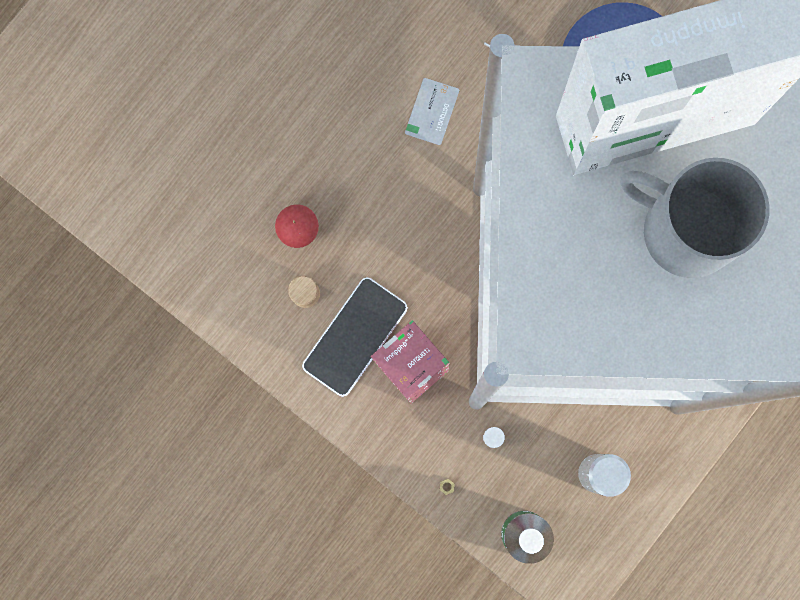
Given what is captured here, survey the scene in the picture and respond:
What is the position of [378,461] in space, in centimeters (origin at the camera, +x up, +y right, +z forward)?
(-22.2, -3.0, 177.5)

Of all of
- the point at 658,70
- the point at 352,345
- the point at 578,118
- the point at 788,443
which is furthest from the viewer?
the point at 788,443

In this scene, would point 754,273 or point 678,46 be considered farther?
point 754,273

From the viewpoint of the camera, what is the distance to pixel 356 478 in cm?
249.5

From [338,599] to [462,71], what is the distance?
111.7 cm

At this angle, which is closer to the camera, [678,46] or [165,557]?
[678,46]

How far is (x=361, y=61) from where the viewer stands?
1.841m

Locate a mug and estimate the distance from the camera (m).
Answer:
(701, 215), 1.144 m

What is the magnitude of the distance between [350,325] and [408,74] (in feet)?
1.206

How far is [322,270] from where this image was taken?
1.808 meters

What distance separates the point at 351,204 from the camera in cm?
181.8

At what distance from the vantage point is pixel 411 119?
71.98 inches

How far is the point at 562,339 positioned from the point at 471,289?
66.2 centimetres

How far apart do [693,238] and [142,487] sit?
1.615 meters

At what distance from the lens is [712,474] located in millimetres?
2474

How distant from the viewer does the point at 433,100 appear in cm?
183.0

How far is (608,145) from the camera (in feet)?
3.495

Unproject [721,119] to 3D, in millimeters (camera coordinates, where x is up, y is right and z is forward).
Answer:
(152, 271, 1089)
